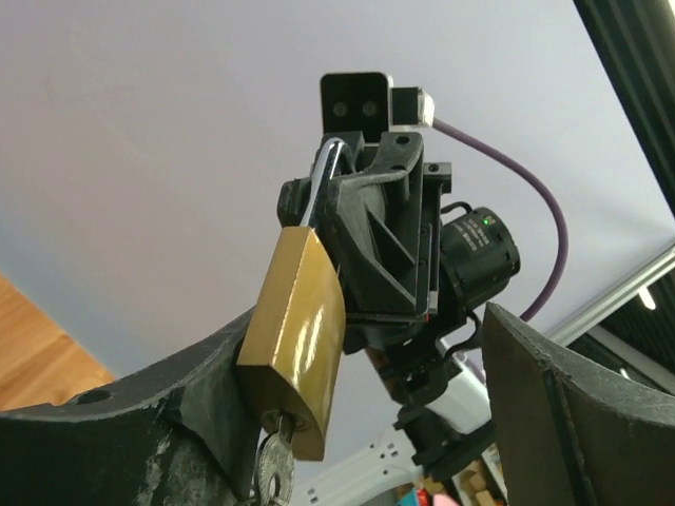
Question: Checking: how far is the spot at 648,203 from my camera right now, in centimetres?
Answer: 79.3 centimetres

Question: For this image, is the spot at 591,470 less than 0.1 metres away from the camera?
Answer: yes

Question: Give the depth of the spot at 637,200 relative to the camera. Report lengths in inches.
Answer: 31.1 inches

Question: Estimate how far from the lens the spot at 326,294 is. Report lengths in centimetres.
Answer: 13.5 centimetres

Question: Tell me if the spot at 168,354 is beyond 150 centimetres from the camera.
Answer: no

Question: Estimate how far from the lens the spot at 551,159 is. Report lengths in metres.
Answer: 0.758 metres

